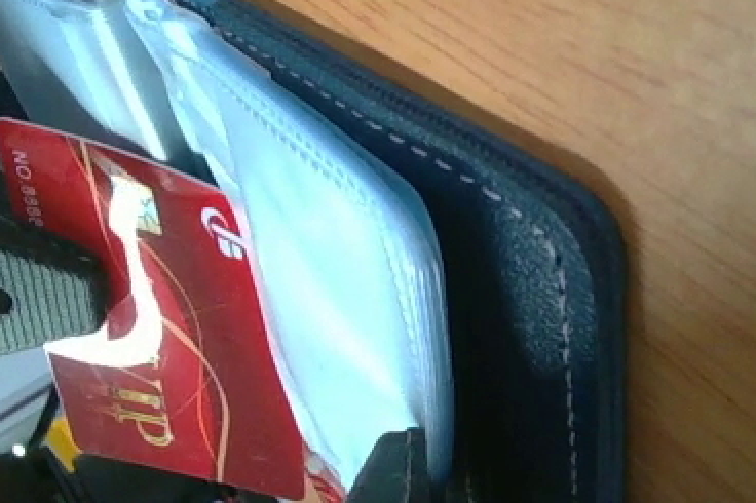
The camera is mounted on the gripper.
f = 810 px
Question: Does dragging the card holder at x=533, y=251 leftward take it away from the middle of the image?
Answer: No.

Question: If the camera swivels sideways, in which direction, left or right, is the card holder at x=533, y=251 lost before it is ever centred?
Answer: Left.

